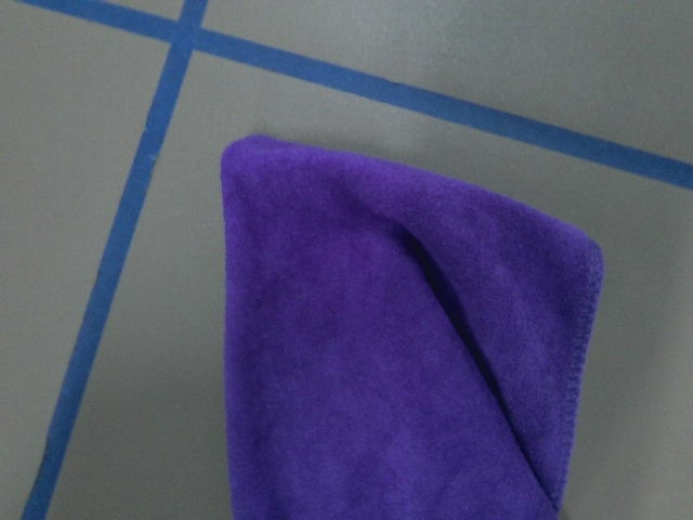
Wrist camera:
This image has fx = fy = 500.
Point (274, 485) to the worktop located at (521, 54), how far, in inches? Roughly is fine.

about 8 inches

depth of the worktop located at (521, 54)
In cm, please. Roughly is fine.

about 21 centimeters

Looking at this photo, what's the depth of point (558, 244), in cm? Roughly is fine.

about 18 centimeters

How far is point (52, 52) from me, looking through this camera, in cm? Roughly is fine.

about 21 centimeters

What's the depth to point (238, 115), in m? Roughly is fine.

about 0.21 meters

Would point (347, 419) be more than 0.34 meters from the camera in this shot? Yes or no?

no

